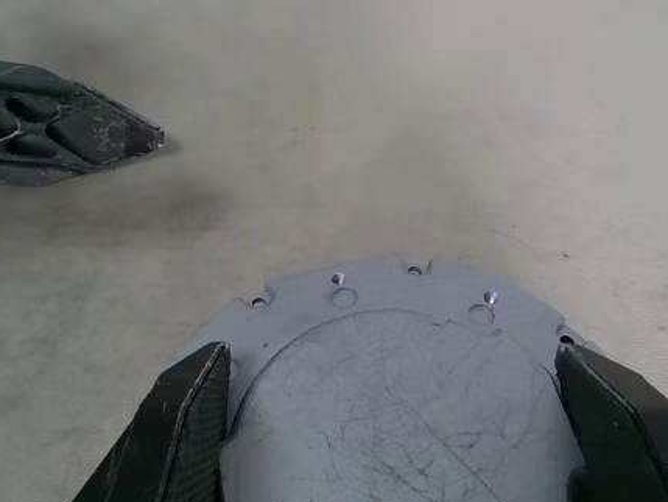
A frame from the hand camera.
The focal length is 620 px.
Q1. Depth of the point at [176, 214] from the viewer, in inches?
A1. 7.1 in

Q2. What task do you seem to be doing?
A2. I seem to be gripping or handling a flat, rounded part with holes and notches along its rim.

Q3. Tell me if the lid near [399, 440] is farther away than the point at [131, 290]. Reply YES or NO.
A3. NO

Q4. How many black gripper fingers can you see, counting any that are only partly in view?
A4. Three fingers

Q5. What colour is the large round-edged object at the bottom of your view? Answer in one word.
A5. Grey

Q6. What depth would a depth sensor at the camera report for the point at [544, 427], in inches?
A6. 3.8 in

